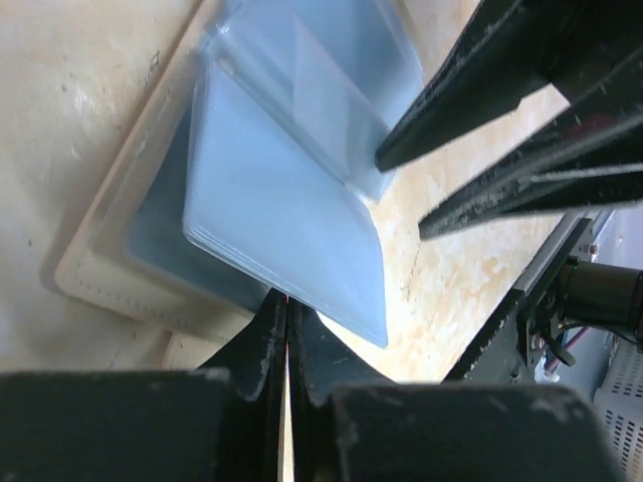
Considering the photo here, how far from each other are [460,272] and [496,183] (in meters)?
0.160

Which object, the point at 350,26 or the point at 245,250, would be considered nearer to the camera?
the point at 245,250

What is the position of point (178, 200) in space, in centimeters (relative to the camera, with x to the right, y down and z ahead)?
(-4.3, -1.2, 12.7)

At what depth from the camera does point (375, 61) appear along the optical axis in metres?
0.175

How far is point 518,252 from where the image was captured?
14.49 inches

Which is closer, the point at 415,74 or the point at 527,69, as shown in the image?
the point at 527,69

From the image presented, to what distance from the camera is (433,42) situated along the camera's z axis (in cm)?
22.2

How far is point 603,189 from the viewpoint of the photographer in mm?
158

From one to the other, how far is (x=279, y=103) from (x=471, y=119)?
7.8cm

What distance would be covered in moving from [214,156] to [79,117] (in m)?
0.035

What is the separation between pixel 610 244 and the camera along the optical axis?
65.6 centimetres

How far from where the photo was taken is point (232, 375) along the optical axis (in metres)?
0.076

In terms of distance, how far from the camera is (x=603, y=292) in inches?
16.14

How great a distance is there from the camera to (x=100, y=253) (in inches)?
4.44

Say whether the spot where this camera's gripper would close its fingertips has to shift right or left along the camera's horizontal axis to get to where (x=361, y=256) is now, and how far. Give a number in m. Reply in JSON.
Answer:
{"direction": "right", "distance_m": 0.026}

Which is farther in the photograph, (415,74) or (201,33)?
(415,74)

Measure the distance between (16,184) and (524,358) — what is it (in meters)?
0.414

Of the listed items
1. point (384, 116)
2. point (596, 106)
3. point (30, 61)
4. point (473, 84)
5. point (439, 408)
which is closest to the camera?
point (439, 408)

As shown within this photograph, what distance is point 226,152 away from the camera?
113mm

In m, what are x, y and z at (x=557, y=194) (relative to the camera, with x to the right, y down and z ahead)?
(0.082, -0.016, 0.158)

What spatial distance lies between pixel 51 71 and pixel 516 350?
401 mm

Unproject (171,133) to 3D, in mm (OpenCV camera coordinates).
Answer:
(-44, -31, 123)

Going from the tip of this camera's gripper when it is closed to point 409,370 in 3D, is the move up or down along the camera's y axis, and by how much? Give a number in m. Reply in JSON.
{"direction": "down", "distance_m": 0.056}

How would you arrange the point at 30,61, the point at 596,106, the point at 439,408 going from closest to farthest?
1. the point at 439,408
2. the point at 30,61
3. the point at 596,106

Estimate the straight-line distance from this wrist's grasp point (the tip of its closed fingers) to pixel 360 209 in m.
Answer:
0.043

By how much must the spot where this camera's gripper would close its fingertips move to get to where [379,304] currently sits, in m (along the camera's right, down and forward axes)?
(0.032, 0.003, 0.008)

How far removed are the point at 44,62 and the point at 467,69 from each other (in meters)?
0.122
